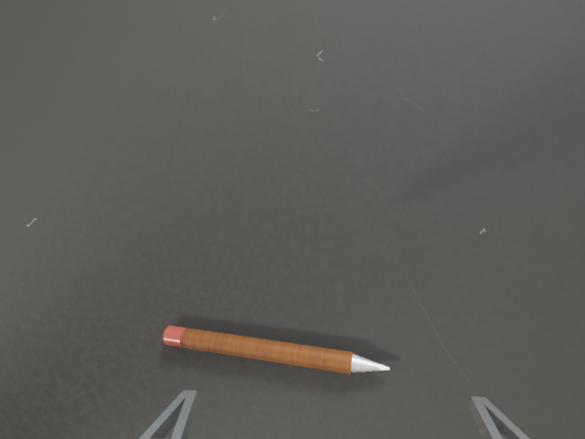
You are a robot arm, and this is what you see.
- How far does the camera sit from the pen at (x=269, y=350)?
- 199 mm
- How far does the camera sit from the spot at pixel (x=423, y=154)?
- 197 mm
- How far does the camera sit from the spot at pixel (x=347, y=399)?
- 199 mm
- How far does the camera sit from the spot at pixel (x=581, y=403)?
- 178 mm
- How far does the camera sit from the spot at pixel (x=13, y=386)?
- 240 mm
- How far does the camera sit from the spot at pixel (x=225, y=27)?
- 223 mm
